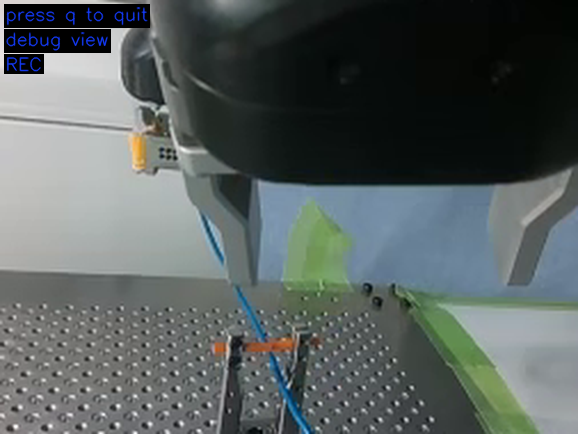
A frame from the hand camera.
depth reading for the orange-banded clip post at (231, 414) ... 25.0 cm.
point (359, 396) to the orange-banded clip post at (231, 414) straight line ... 27.8 cm.
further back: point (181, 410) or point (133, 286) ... Point (133, 286).
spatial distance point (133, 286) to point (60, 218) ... 49.6 cm.
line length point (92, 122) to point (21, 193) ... 15.0 cm.
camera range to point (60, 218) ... 107.9 cm.
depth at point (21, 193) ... 105.6 cm.
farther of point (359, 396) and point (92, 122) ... Point (92, 122).
